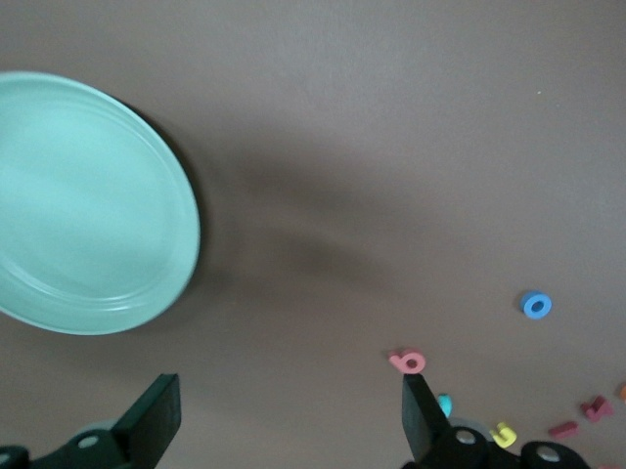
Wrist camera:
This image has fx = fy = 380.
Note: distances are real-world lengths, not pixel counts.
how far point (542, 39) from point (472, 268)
182 mm
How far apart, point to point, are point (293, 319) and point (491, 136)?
224 mm
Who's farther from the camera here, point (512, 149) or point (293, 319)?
point (293, 319)
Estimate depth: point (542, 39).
271 mm
